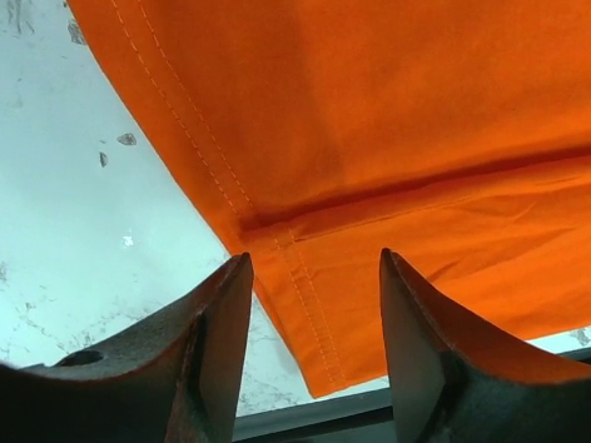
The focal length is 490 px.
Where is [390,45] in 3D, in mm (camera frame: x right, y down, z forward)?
(27, -50, 135)

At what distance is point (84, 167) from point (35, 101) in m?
0.025

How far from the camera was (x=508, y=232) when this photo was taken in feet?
0.605

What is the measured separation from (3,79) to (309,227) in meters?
0.103

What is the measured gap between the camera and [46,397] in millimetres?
46

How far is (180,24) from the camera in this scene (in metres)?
0.127

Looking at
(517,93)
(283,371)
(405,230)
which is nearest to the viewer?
(517,93)

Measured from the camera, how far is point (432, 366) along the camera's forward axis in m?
0.081

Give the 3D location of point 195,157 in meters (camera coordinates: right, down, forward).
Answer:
(-0.031, -0.020, 0.155)

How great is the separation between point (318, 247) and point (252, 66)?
0.072 m

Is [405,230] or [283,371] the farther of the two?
[283,371]

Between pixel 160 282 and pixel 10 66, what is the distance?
95mm

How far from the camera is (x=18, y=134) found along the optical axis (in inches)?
5.91

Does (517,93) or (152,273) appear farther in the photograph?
(152,273)

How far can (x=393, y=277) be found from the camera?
12.5 cm

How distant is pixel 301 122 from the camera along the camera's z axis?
150 millimetres

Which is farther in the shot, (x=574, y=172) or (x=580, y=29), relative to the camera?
(x=574, y=172)

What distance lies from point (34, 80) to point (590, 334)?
27.1 centimetres

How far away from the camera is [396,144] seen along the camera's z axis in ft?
0.517

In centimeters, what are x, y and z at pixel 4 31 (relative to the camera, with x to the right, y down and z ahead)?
(-7.6, -5.0, 12.9)

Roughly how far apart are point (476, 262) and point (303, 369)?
94 mm

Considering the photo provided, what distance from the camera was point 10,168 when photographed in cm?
15.8

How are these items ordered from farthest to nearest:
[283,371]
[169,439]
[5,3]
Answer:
1. [283,371]
2. [5,3]
3. [169,439]
